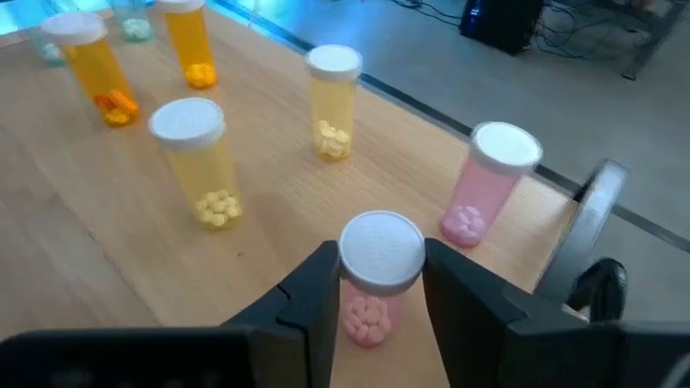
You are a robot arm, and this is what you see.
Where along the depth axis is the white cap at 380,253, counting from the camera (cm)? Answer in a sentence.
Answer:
The white cap at 380,253 lies at roughly 9.8 cm from the camera.
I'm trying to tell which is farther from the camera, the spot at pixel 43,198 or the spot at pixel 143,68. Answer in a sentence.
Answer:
Depth comparison of the spot at pixel 43,198 and the spot at pixel 143,68: the farther is the spot at pixel 143,68.
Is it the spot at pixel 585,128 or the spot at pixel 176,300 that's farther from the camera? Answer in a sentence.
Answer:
As for the spot at pixel 585,128 and the spot at pixel 176,300, the farther away is the spot at pixel 585,128.
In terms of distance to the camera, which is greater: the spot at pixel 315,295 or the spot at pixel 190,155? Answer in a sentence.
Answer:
Comparing how far the spot at pixel 315,295 and the spot at pixel 190,155 are from the camera, the farther is the spot at pixel 190,155.
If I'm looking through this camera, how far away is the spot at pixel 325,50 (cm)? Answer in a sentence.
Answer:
The camera is separated from the spot at pixel 325,50 by 17.8 cm.
